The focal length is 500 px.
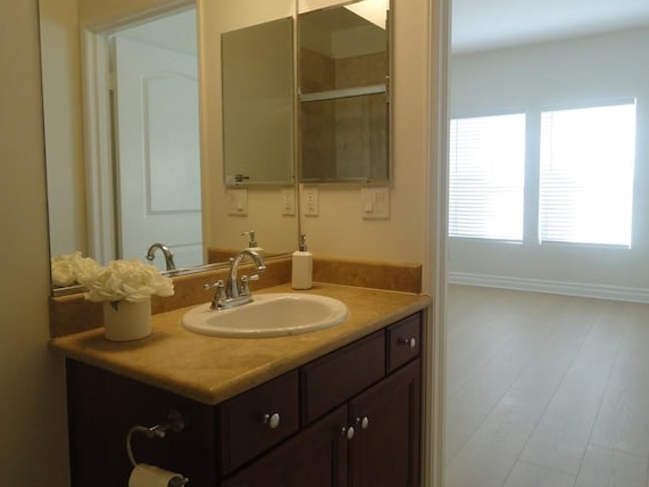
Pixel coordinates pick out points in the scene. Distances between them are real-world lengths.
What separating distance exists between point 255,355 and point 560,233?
4755mm

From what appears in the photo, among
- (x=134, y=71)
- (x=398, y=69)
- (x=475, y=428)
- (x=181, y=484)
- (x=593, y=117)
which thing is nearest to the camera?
(x=181, y=484)

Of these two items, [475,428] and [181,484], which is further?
[475,428]

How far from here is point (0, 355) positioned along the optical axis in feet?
3.74

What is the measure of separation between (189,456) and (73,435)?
44 centimetres

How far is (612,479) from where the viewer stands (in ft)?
6.54

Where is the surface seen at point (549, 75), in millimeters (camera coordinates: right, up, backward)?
(2268, 1690, -4969)

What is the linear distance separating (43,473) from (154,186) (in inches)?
32.4

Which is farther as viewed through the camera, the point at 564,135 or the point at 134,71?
the point at 564,135

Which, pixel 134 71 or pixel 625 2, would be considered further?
pixel 625 2

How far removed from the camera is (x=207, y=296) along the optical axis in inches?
65.1

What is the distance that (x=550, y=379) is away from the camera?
9.66 feet

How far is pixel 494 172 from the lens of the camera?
5413 millimetres

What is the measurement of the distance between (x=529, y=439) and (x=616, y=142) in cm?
356

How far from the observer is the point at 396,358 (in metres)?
1.56

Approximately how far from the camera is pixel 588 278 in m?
4.98

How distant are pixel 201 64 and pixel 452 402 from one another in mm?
2076

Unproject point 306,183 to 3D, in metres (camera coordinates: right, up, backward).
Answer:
(-0.07, 0.24, -2.02)

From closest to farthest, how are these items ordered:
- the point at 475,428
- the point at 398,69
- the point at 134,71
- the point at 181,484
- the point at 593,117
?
the point at 181,484
the point at 134,71
the point at 398,69
the point at 475,428
the point at 593,117

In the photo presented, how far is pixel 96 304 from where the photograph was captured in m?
1.30

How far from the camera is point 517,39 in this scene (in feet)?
15.9

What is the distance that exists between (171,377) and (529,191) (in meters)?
4.94

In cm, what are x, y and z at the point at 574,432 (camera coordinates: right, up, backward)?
(117, -88, -233)
